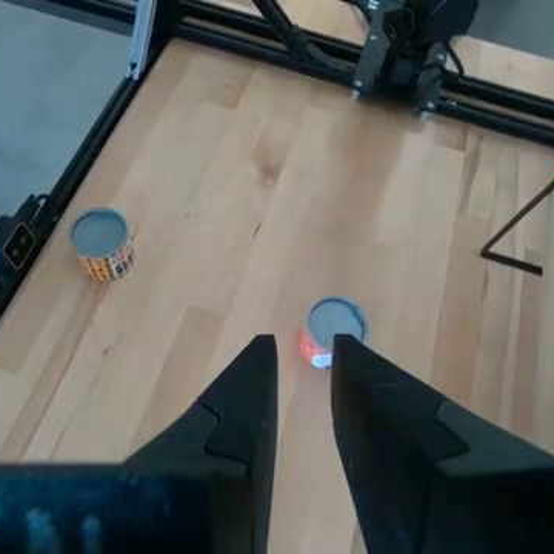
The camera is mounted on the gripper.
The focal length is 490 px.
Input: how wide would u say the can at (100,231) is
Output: roughly 5.9 centimetres
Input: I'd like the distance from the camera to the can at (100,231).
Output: roughly 54.9 centimetres
